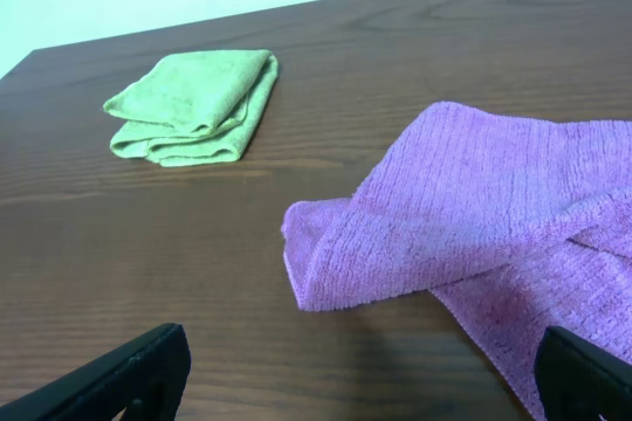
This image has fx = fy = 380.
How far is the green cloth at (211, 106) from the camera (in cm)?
36.3
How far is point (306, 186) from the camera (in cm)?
30.3
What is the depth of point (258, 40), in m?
0.485
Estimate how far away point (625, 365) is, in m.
0.071
